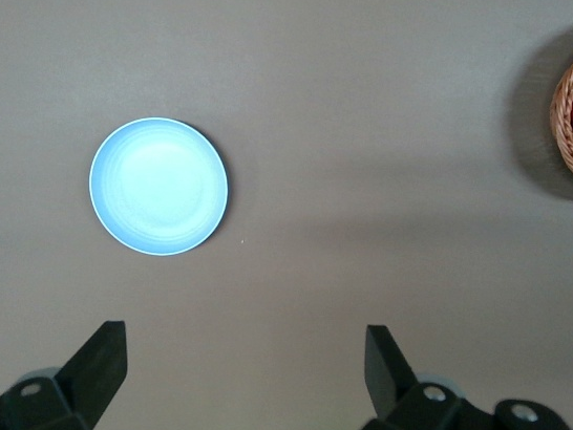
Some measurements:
Is the blue plate at (157, 176)'s pixel x-coordinate less than half the image width?
=> yes
To spot the blue plate at (157, 176) near the beginning of an edge-to-edge sweep of the photo, should the sweep begin at the right or left edge?
=> left
